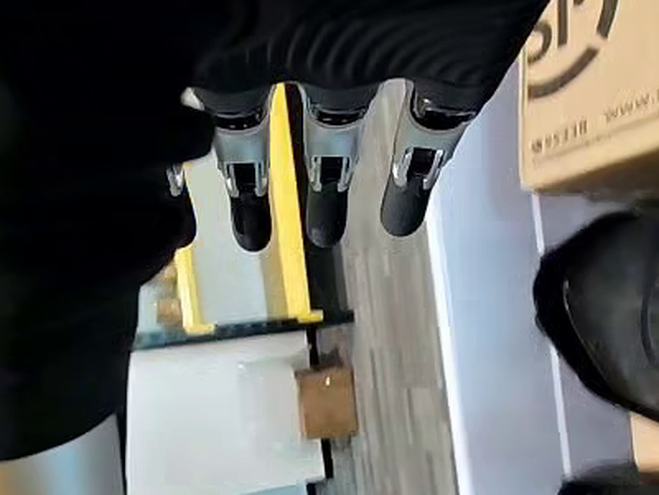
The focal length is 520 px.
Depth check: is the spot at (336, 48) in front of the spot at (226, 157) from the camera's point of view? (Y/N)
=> Y.
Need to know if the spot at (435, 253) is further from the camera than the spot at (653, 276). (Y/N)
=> Y.
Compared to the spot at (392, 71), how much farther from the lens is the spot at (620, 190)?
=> 241 mm.
